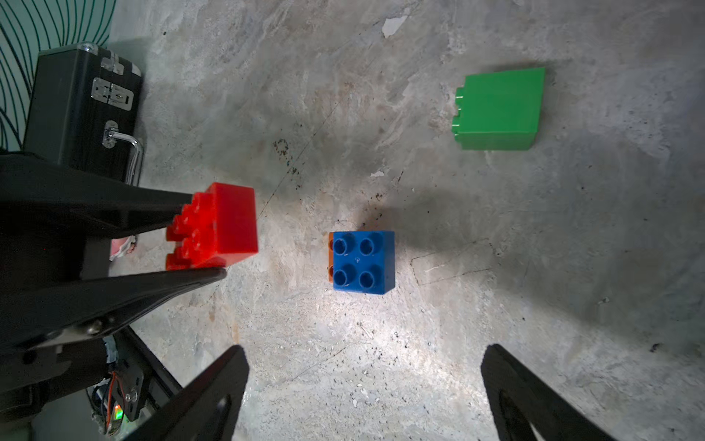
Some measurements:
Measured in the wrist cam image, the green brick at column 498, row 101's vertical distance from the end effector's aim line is 8.0cm up.
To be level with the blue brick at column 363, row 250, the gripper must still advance 5.5cm.
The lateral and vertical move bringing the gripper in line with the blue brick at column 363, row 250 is 0.2cm to the right and 1.0cm up.
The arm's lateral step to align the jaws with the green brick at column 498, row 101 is 7.6cm to the right.
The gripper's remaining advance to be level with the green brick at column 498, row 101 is 8.8cm.
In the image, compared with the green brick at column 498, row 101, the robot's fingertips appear lower.
